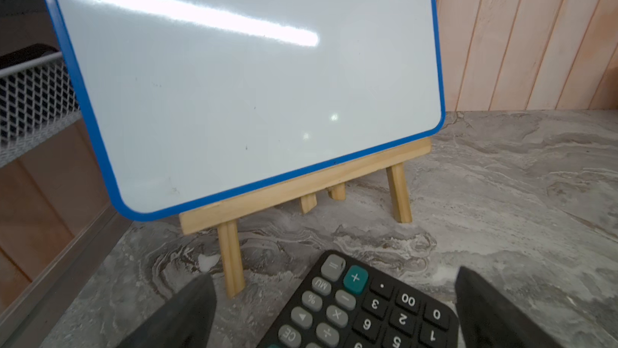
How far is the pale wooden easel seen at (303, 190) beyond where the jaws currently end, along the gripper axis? 4.0 in
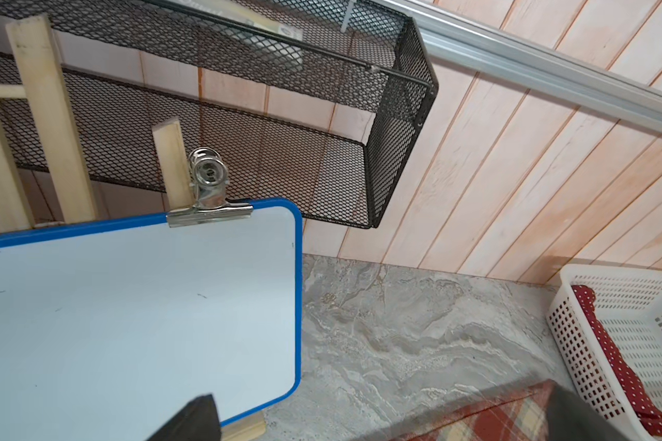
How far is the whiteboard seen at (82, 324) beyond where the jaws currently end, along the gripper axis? 4.1 in
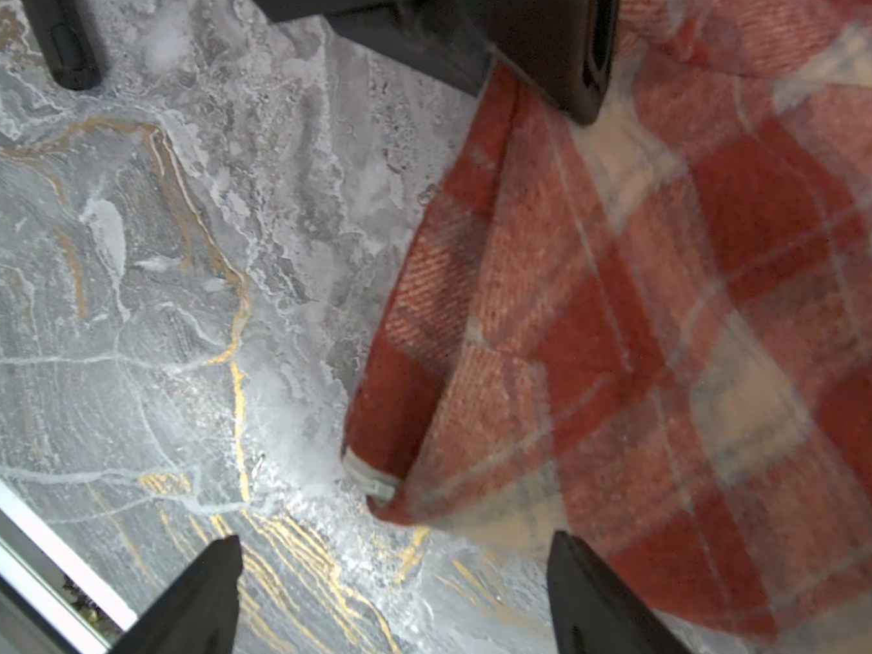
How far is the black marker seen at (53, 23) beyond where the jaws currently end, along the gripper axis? 4.2 in
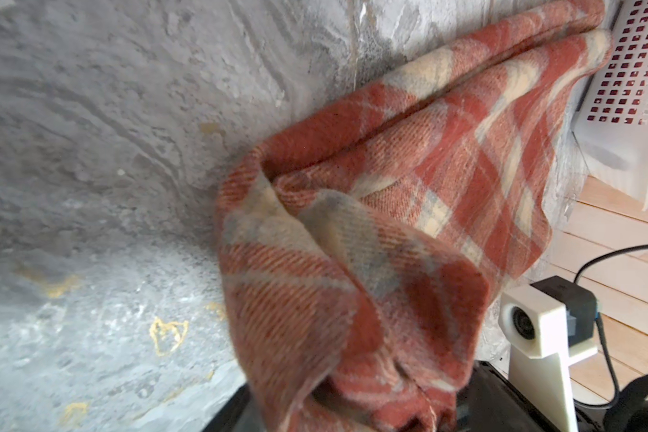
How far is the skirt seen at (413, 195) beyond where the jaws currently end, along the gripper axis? 4.2 in
